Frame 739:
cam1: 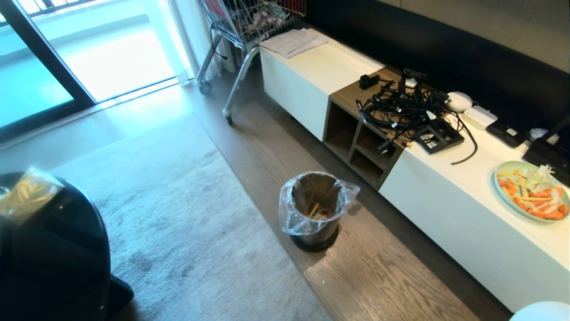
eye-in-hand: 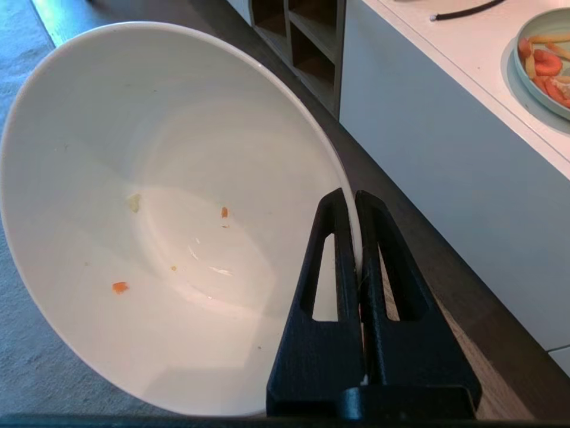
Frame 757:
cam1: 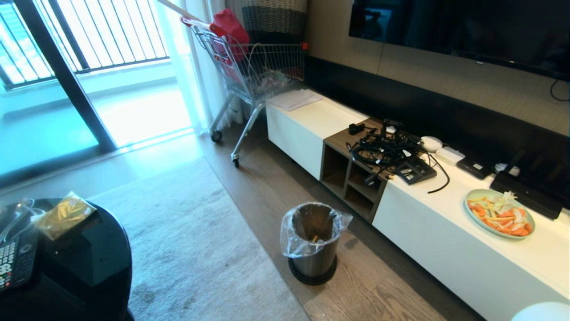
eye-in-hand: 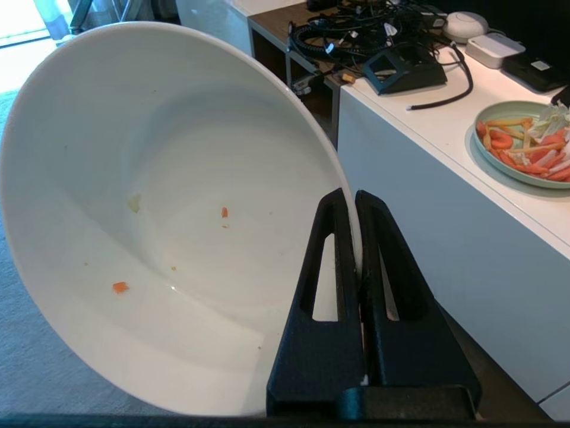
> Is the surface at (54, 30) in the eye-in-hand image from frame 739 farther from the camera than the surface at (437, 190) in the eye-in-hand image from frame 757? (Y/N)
Y.
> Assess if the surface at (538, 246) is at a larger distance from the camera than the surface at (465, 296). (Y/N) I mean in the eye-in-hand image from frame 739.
N.
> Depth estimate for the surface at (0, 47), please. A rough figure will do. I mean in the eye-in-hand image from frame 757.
181 cm.
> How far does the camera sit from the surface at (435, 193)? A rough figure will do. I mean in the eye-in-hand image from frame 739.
62 cm.
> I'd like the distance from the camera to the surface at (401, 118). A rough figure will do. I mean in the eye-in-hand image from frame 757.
62 cm.
